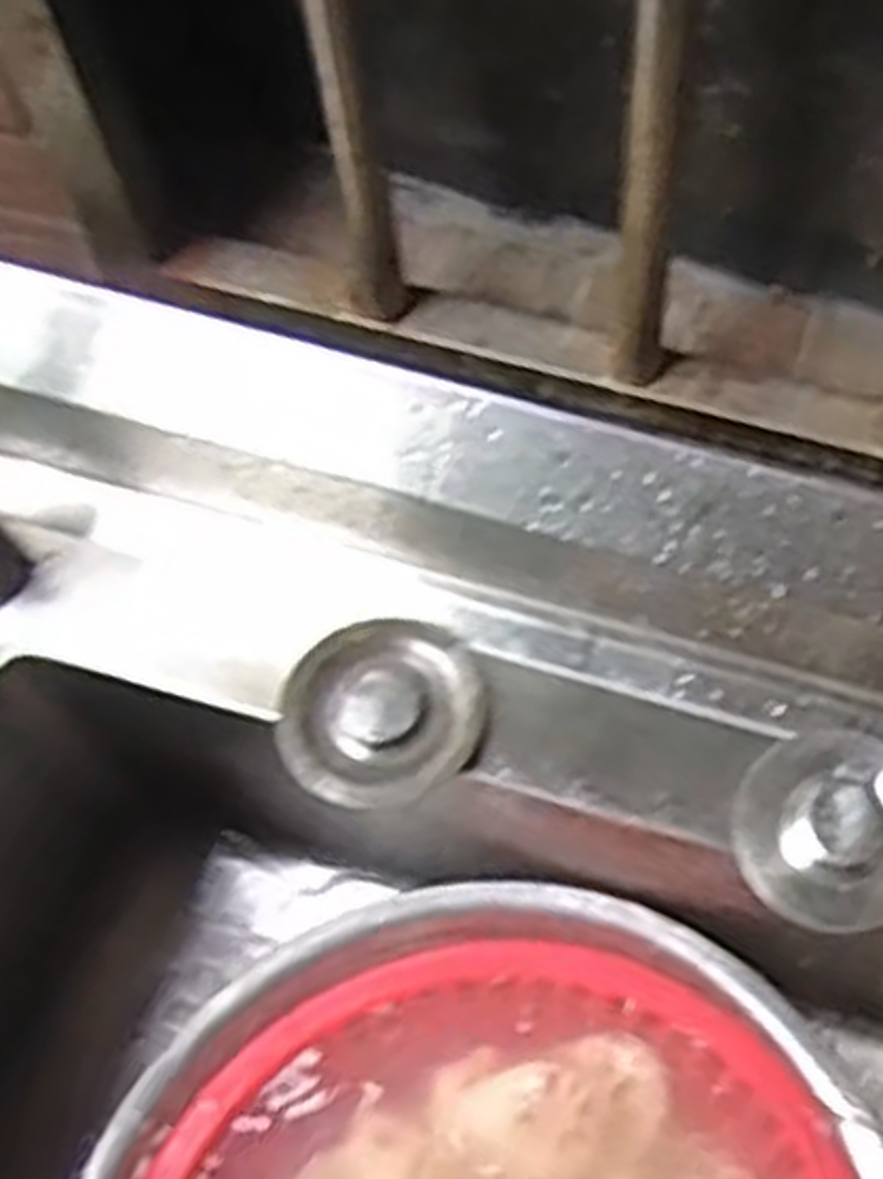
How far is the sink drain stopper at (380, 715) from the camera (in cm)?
64.0
